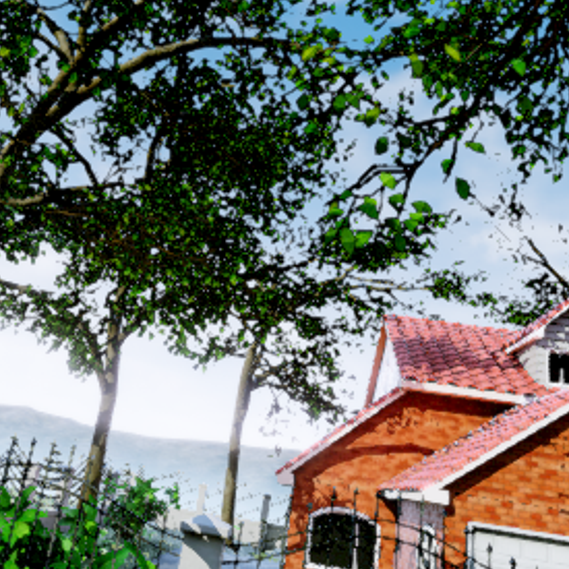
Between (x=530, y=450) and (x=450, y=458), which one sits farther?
(x=450, y=458)

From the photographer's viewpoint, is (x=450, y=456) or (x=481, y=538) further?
(x=450, y=456)

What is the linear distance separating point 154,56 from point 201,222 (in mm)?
5858

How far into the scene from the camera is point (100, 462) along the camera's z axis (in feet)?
70.0

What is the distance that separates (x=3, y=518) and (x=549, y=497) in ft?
33.7

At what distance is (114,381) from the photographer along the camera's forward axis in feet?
72.6

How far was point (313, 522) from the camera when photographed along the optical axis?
752 inches

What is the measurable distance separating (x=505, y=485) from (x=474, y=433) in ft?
14.7

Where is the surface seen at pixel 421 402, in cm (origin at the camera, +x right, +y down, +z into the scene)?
(390, 334, 1999)

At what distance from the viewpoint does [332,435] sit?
19425mm

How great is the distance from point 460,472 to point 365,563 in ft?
22.4

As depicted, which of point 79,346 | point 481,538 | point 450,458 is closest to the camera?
point 481,538

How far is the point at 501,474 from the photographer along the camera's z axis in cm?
1365

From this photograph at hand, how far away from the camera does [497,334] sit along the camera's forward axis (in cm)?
2476

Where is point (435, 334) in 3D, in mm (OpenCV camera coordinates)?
(5241, 1634, 24048)

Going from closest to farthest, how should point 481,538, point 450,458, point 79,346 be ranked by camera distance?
point 481,538
point 450,458
point 79,346

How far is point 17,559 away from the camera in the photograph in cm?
1229

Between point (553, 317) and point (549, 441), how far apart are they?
739 centimetres

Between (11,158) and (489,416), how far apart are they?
52.9 ft

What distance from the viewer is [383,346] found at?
2681 cm

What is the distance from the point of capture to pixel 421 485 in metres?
13.4

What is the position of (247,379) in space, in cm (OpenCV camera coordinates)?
(-198, 454, 3307)
